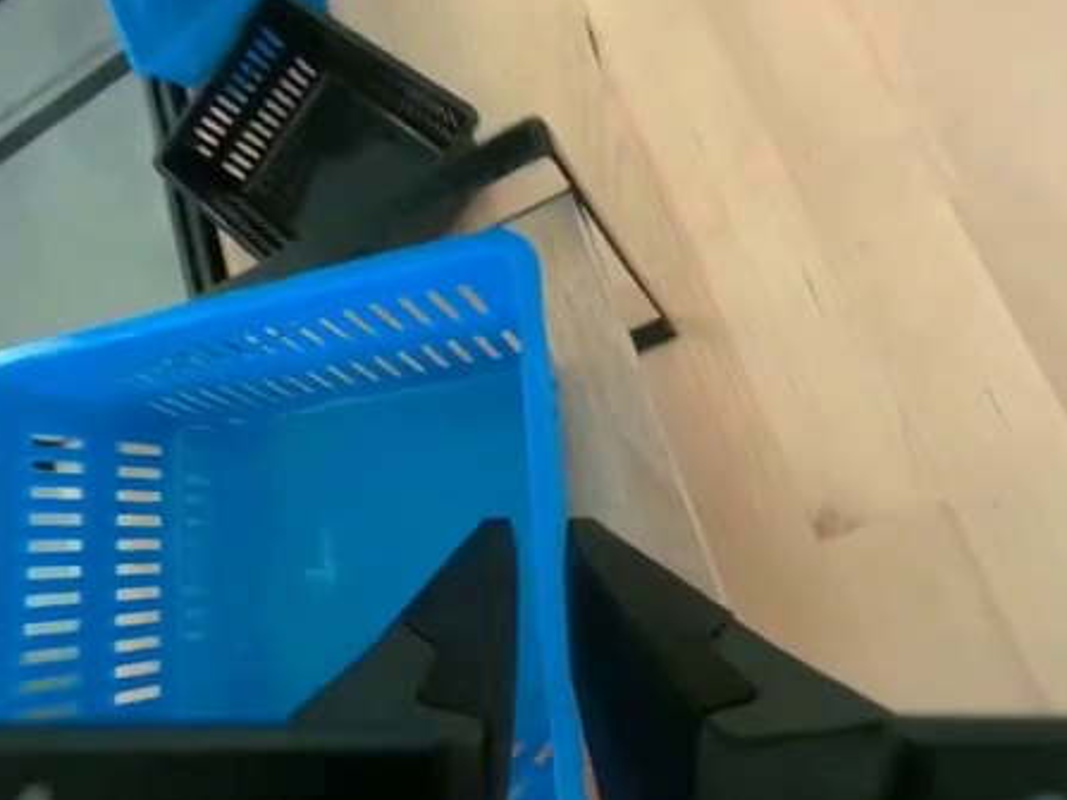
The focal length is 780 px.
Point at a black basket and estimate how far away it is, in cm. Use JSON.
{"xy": [316, 127], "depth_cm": 42.8}
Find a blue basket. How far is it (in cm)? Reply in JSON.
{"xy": [177, 27], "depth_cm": 44.0}
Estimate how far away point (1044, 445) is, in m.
0.274
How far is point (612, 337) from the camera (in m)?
0.195
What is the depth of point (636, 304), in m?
0.343
